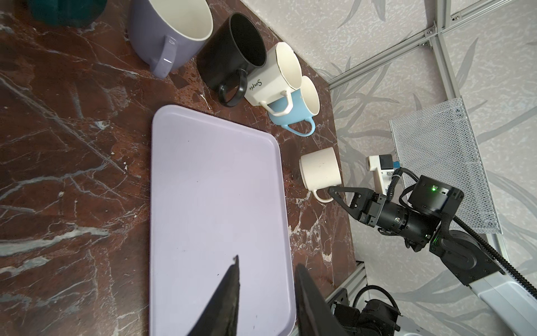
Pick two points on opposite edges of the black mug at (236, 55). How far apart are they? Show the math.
Actual size ≈ 12.3 cm
Edge pixels: (209, 87), (258, 31)
Apparent size = sqrt((258 - 209)^2 + (87 - 31)^2) = 74 px
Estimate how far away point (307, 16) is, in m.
0.568
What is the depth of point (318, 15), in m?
0.570
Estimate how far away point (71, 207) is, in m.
0.190
